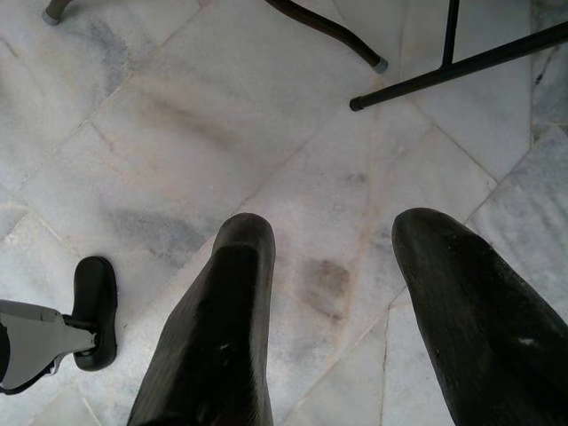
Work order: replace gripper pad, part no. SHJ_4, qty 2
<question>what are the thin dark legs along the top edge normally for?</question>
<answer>They normally hold up a piece of furniture, like a table or chair.</answer>
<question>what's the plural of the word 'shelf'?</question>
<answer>The plural of 'shelf' is 'shelves'.</answer>
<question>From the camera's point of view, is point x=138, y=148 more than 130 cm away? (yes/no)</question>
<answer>No</answer>
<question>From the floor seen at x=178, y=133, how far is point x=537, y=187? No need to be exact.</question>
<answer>I'd say 67 cm.</answer>
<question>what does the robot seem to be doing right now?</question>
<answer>It's pointing its open gripper down at the floor without holding anything, so the exact task isn't clear.</answer>
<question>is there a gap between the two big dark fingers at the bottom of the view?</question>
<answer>Yes, the two fingers are spread apart.</answer>
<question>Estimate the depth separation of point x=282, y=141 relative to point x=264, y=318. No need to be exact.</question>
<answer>Depth difference is 59 cm.</answer>
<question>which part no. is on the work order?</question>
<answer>SHJ_4</answer>
